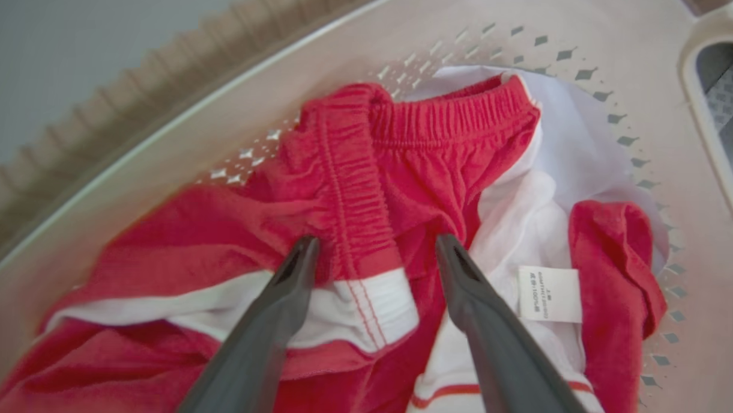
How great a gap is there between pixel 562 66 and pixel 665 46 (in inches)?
1.49

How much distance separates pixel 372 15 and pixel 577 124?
11.5 centimetres

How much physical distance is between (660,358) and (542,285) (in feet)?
0.29

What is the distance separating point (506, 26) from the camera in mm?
124

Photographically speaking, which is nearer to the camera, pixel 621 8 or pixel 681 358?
pixel 621 8

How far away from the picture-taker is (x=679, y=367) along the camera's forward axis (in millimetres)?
131

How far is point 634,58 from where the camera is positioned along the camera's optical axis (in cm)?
11.0

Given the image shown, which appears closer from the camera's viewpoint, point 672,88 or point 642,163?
point 672,88

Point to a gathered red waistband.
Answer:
(352, 189)

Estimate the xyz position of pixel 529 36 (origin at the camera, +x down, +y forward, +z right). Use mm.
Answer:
(-75, 127, 71)

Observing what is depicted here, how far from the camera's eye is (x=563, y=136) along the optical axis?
146 millimetres

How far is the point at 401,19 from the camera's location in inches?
4.12

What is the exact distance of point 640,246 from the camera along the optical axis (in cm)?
13.3

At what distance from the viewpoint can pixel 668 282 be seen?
0.14 metres

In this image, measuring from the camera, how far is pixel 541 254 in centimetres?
13.3

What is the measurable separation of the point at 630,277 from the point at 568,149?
0.07 meters

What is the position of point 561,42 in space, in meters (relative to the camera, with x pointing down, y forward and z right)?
(-0.071, 0.124, 0.084)
